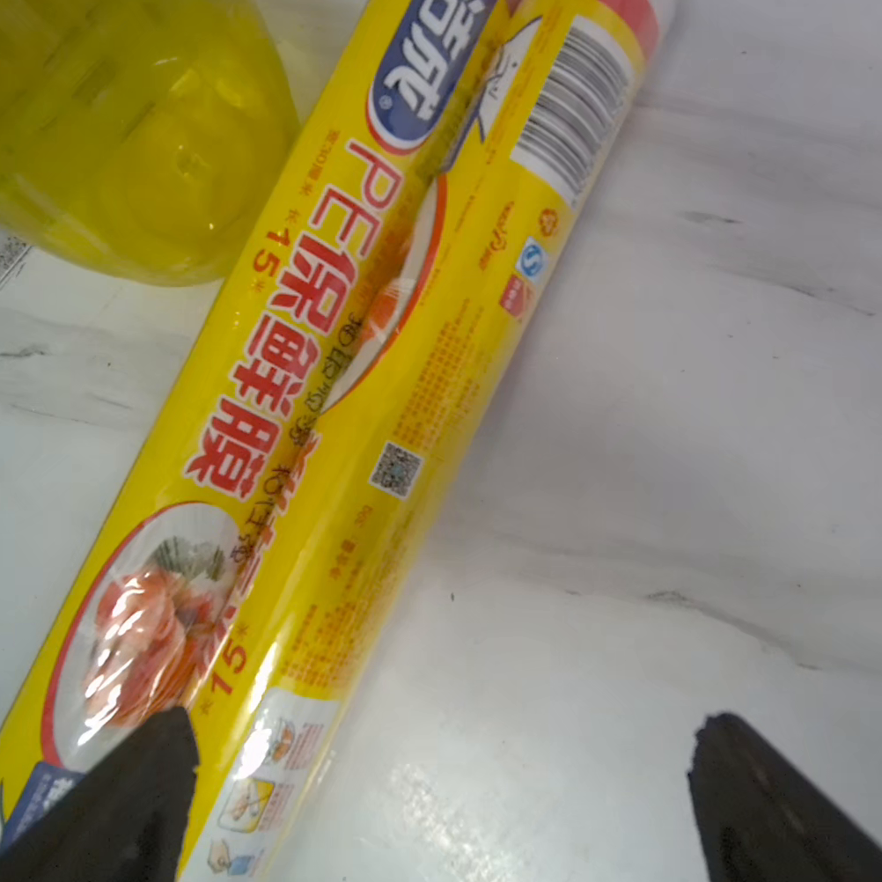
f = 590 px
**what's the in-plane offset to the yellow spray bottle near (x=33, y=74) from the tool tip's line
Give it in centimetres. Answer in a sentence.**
Go 8.4 centimeters to the left and 9.1 centimeters up.

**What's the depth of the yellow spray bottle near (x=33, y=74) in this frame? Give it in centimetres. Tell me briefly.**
11.7 centimeters from the camera.

